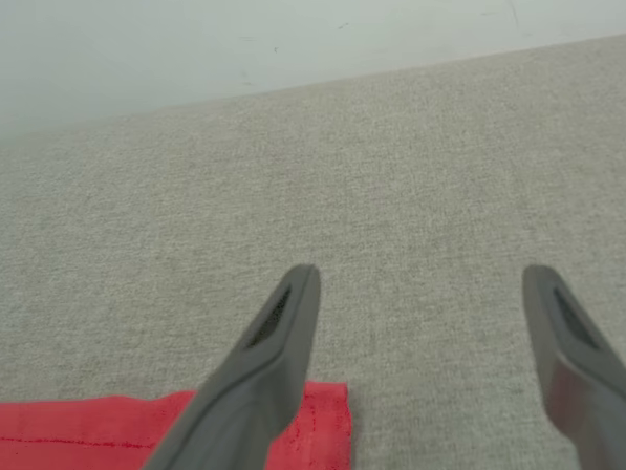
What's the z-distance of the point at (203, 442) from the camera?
71 mm
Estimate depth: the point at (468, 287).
184 mm
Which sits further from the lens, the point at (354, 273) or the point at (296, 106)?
the point at (296, 106)
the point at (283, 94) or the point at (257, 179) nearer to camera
the point at (257, 179)
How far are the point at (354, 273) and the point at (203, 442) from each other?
138 mm
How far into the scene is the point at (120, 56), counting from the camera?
554 mm
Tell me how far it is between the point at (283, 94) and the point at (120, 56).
266 mm
